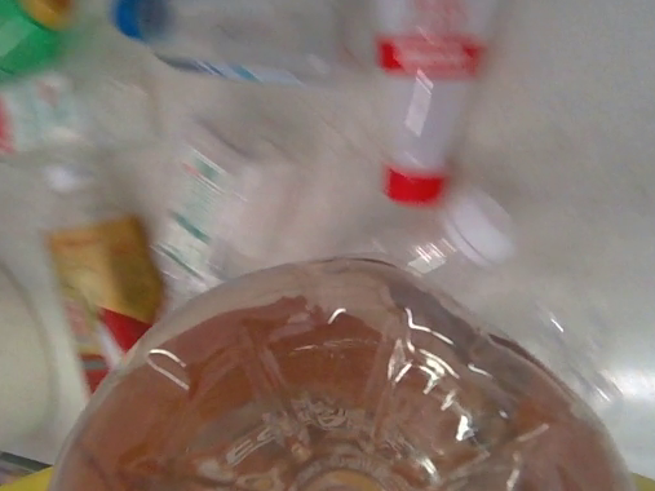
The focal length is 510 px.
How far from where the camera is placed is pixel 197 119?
0.34 m

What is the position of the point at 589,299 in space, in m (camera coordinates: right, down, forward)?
(0.125, 0.026, 0.242)

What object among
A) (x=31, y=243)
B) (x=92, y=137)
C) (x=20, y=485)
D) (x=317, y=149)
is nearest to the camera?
(x=20, y=485)

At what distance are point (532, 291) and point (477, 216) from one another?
66 millimetres

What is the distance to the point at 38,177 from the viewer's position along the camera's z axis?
451 mm

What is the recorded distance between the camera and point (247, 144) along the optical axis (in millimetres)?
324

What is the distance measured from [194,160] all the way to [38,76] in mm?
145

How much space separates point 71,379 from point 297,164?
0.36 meters

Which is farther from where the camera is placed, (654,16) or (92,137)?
(92,137)

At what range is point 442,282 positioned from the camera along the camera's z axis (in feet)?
0.91

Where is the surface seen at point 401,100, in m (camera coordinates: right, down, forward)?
(0.033, -0.064, 0.229)

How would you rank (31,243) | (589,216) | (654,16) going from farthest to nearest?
(31,243) → (589,216) → (654,16)

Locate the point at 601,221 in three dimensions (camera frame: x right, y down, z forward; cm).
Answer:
(12.4, -1.1, 23.3)

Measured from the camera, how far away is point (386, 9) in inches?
8.58

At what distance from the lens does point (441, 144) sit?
0.772 feet

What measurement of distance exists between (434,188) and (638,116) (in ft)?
0.29

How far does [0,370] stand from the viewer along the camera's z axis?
1.509ft

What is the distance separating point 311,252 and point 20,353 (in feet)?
1.13

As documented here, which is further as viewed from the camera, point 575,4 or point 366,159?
point 366,159

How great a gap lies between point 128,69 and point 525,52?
0.27m

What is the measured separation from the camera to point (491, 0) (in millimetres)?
206

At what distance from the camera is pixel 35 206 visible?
1.520 ft
